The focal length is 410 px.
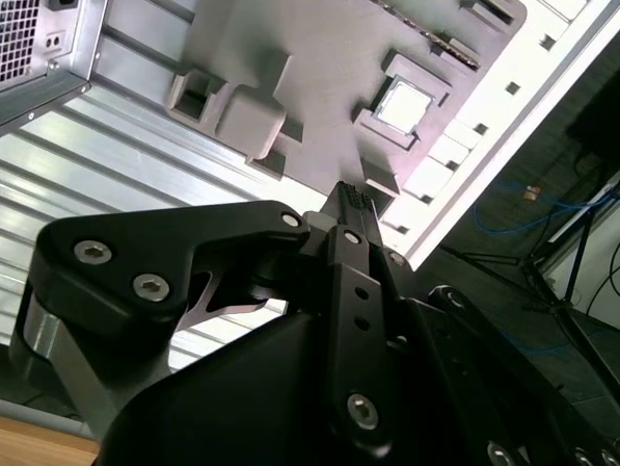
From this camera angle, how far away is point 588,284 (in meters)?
1.36

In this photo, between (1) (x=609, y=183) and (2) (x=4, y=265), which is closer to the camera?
(2) (x=4, y=265)

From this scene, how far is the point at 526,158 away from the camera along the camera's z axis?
4.159 feet

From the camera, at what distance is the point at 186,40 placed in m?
0.32

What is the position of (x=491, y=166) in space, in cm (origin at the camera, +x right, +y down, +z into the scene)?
(16.8, -6.1, 37.5)

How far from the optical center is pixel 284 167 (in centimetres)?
34.8

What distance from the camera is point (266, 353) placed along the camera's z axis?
0.246 feet

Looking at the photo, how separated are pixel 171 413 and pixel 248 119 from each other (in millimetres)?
172

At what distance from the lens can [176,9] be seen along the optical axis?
0.31 meters

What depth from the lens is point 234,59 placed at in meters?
0.32

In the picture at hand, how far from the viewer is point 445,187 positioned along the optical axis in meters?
0.39

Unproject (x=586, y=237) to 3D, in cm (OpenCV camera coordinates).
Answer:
(80.6, 1.4, 117.1)

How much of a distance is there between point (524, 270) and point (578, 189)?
320 mm

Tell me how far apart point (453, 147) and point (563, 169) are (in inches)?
44.93

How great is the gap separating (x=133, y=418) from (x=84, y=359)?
20mm

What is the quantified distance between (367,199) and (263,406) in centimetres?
11.7

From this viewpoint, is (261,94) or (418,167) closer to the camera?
(261,94)

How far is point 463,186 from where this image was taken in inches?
15.30

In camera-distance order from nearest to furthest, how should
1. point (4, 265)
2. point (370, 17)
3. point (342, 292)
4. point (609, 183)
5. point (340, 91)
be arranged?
point (342, 292)
point (370, 17)
point (340, 91)
point (4, 265)
point (609, 183)

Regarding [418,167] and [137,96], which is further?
[418,167]

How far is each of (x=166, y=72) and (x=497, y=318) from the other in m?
1.65

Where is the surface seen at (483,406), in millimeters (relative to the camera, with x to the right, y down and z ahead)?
(33, 32, 76)

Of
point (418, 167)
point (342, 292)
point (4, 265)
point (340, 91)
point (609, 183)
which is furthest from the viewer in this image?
point (609, 183)
